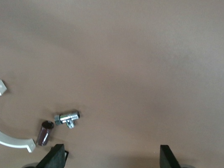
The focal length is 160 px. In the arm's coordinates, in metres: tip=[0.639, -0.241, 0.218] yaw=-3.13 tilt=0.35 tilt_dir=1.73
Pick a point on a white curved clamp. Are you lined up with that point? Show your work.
White curved clamp: at (0, 136)
Where the gripper would land: (111, 78)
Gap right in the picture ≈ -0.293 m
Gap up in the picture ≈ -0.144 m
Picture right, in the arm's axes = (cos(yaw), sin(yaw)) = (cos(-3.13), sin(-3.13)) = (-1.000, -0.012)
Picture up, in the arm's axes = (-sin(yaw), cos(yaw)) = (0.012, -1.000)
Move = gap right × picture right + gap up × picture up = -0.293 × (-1.000, -0.012) + (-0.144) × (0.012, -1.000) = (0.291, 0.148) m
Goal = tip + move = (0.639, -0.241) + (0.291, 0.148) = (0.930, -0.093) m
Distance to move = √(0.291² + 0.148²) = 0.326 m
Lined up (within 0.02 m)? 0.326 ≥ 0.02, so no
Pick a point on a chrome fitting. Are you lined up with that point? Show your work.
Chrome fitting: at (67, 117)
Where the gripper would land: (111, 78)
Gap right in the picture ≈ -0.110 m
Gap up in the picture ≈ -0.091 m
Picture right, in the arm's axes = (cos(yaw), sin(yaw)) = (cos(-3.13), sin(-3.13)) = (-1.000, -0.012)
Picture up, in the arm's axes = (-sin(yaw), cos(yaw)) = (0.012, -1.000)
Move = gap right × picture right + gap up × picture up = -0.110 × (-1.000, -0.012) + (-0.091) × (0.012, -1.000) = (0.109, 0.092) m
Goal = tip + move = (0.639, -0.241) + (0.109, 0.092) = (0.748, -0.149) m
Distance to move = √(0.109² + 0.092²) = 0.143 m
Lined up (within 0.02 m)? 0.143 ≥ 0.02, so no
